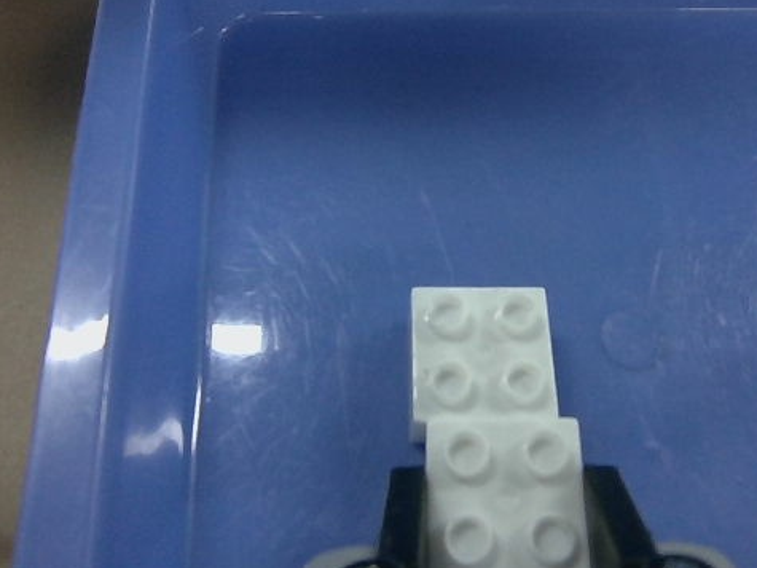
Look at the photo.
Set the gripper width for the block seen at 480,340: how wide is it? Round it. Answer: Probably around 0.03 metres.
